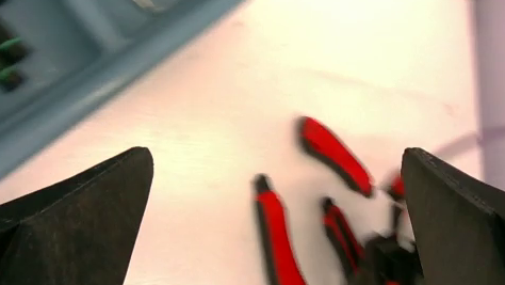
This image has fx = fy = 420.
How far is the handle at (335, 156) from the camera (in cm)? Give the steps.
Real size ≈ 3.3 cm
Opposite edges: (328, 166), (345, 145)
Size in pixels = √((345 - 328)² + (166 - 145)²) = 27 px
Distance = focal length · real size / size in pixels = 420 · 3.3 / 27 = 51.3 cm
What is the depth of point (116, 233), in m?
0.121
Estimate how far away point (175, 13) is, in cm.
36.3
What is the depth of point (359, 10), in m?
0.611
